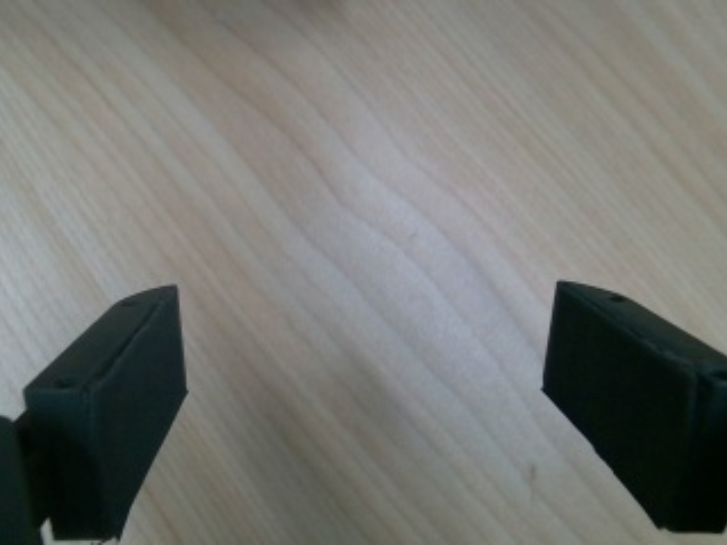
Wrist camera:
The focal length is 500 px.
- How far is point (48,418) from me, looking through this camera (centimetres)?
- Approx. 5.8 cm.
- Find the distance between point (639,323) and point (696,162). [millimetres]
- Approx. 142 mm.
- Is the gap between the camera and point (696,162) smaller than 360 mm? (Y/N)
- Y.
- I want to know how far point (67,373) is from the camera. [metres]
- Approx. 0.062 m.
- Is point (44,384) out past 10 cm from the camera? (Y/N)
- N.
